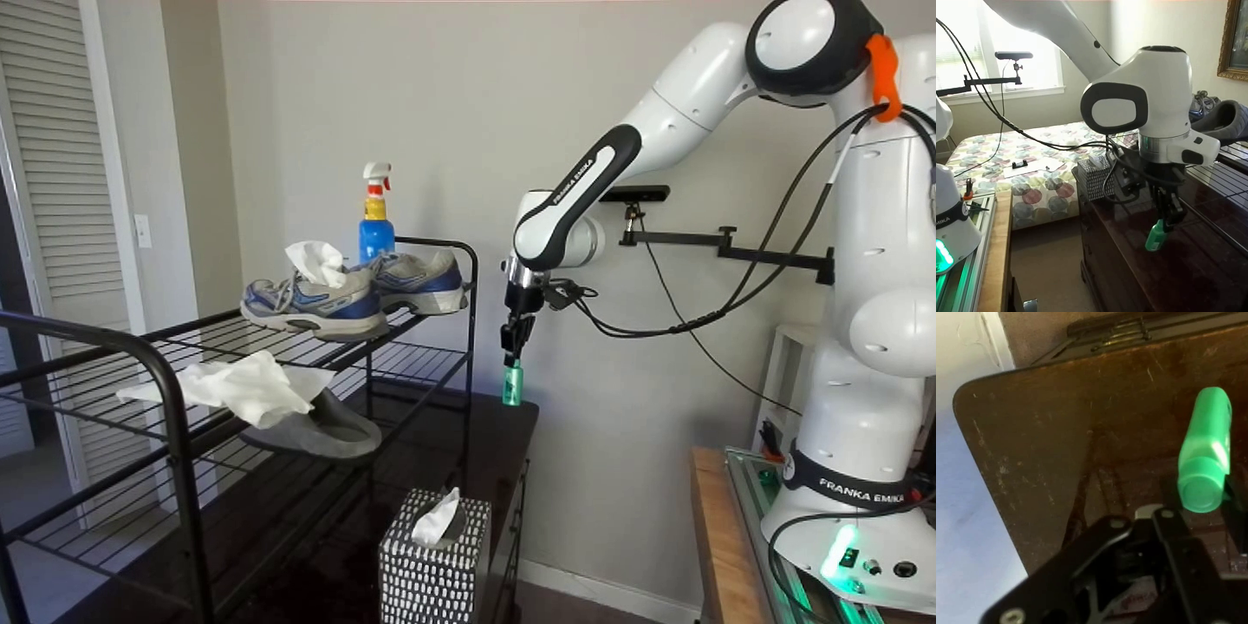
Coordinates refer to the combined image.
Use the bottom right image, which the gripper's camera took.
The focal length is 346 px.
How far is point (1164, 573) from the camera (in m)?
0.100
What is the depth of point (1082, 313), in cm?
107.2
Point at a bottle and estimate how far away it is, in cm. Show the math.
Location: (1209, 430)
Endpoints: (1180, 449), (1230, 450)
Size in pixels = sqrt((1230 - 1180)^2 + (450 - 449)^2) = 50 px
Physical size ≈ 2.5 cm
Depth = focal length * physical size / size in pixels = 346 * 2.5 / 50 = 17.3 cm
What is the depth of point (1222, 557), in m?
0.416
